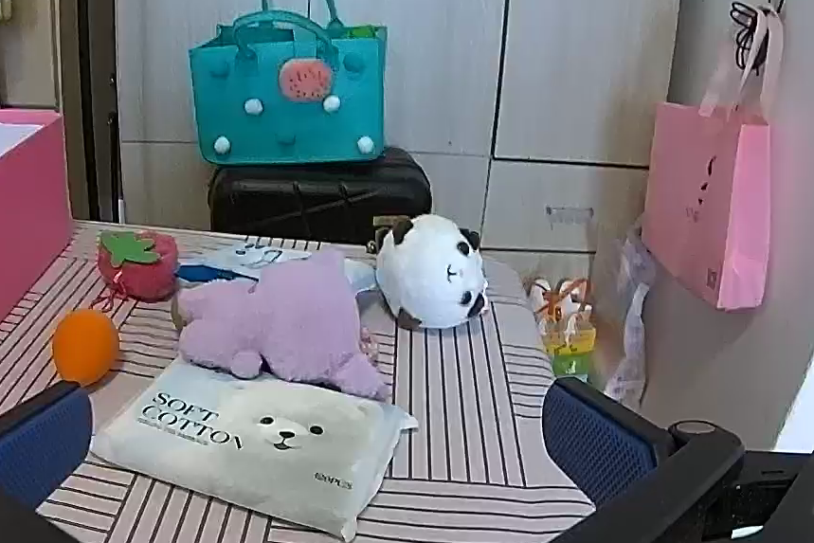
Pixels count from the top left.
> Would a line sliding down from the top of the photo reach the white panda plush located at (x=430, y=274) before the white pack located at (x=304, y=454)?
yes
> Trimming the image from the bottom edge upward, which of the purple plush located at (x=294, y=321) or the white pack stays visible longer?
the purple plush
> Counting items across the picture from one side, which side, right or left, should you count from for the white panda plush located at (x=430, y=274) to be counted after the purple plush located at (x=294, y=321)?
left
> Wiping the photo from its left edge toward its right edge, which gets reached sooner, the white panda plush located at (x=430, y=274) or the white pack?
the white pack
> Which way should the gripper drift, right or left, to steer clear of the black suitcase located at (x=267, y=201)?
right
